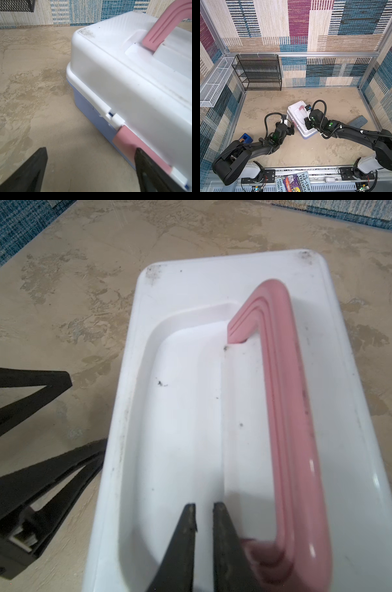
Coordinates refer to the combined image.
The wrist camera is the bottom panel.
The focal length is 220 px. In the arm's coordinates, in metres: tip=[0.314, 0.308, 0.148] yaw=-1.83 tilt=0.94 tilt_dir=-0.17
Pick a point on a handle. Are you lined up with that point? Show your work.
Handle: at (285, 403)
Where the gripper would land if lowered vertically: (204, 518)
Error right in the picture ≈ 0.035 m
Error up in the picture ≈ 0.036 m
Picture right, in the arm's axes = (cos(yaw), sin(yaw)) = (cos(-1.83), sin(-1.83)) = (-0.256, -0.967)
Picture up, in the arm's axes = (-sin(yaw), cos(yaw)) = (0.967, -0.256)
Move = error right × picture right + error up × picture up = 0.035 × (-0.256, -0.967) + 0.036 × (0.967, -0.256) = (0.026, -0.043) m
New position = tip + move = (0.314, 0.308) + (0.026, -0.043) = (0.340, 0.265) m
Length of the move = √(0.026² + (-0.043)²) = 0.050 m
Lined up (within 0.02 m)? 0.050 ≥ 0.02, so no
